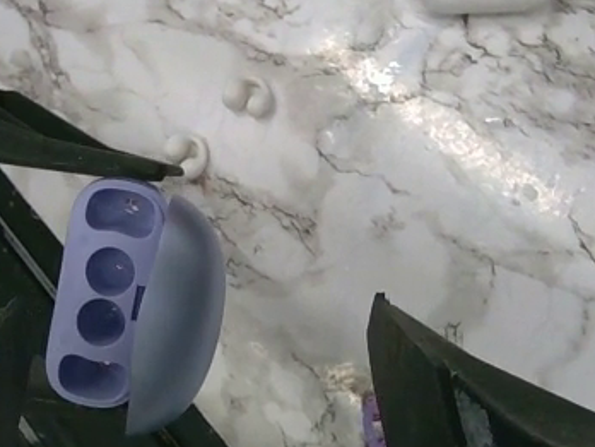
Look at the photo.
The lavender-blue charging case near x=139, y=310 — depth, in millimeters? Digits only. 166
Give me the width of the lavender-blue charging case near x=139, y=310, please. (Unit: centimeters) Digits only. 4.4
